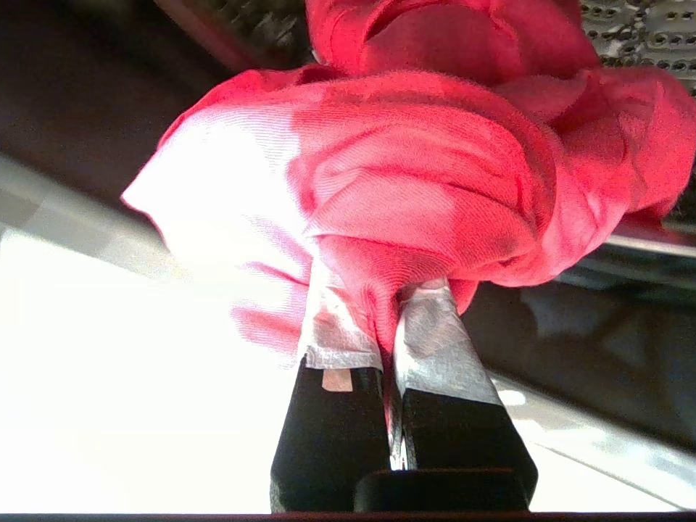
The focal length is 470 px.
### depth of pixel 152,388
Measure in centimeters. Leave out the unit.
73

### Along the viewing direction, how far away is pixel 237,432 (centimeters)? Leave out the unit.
70

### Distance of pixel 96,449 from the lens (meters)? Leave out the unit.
0.73

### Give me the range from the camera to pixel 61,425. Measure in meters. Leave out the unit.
0.75

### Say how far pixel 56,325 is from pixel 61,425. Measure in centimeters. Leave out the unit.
16

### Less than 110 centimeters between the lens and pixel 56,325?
Yes

